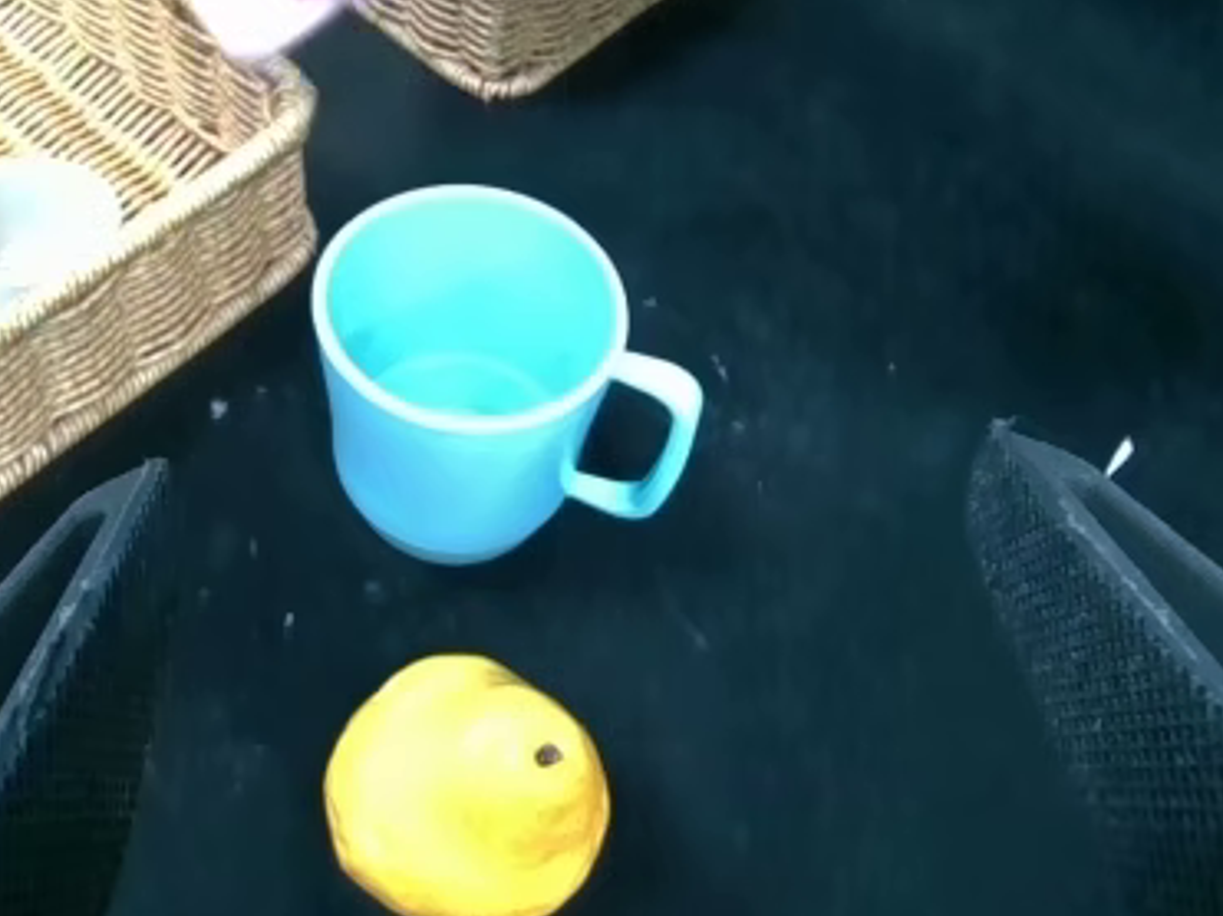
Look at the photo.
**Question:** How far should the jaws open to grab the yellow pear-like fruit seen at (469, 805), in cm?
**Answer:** 6.9 cm

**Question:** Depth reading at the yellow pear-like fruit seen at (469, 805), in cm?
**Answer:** 24.2 cm

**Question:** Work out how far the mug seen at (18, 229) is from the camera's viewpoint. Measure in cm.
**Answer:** 33.9 cm

